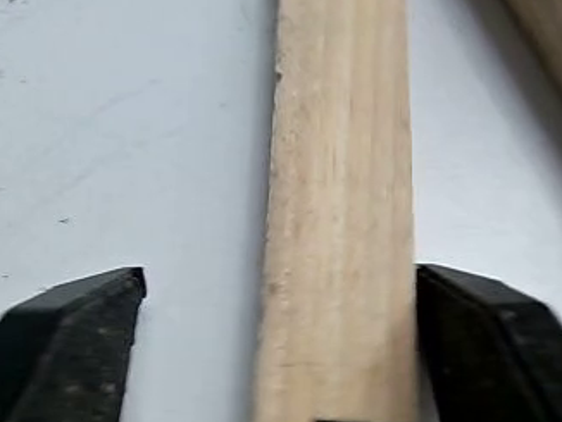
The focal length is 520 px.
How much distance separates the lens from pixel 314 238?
3.71 inches

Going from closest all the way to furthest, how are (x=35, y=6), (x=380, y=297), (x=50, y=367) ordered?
(x=50, y=367) < (x=380, y=297) < (x=35, y=6)

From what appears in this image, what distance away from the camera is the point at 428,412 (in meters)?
0.087

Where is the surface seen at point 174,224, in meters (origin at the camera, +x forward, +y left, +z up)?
(0.110, 0.023, -0.003)

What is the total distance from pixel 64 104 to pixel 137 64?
0.065ft

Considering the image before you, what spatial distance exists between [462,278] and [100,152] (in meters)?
0.082

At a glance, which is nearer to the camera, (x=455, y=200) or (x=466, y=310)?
(x=466, y=310)

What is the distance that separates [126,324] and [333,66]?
2.55 inches

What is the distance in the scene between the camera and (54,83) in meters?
0.128

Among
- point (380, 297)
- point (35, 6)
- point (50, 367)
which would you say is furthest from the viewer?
point (35, 6)

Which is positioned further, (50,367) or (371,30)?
(371,30)

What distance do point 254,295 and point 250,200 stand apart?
21mm

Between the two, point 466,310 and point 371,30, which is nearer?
point 466,310

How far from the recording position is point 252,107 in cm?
12.2

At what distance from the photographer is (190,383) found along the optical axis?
0.096 m

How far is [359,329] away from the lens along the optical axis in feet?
0.284

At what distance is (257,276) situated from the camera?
0.105 meters

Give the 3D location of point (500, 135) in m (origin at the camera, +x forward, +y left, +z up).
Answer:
(0.111, -0.045, 0.015)

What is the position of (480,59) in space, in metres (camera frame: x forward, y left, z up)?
(0.122, -0.045, 0.034)

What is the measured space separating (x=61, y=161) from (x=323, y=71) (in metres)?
0.062

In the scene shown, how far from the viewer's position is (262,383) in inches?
3.33

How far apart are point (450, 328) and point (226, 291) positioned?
44 mm

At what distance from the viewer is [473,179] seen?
0.108 meters
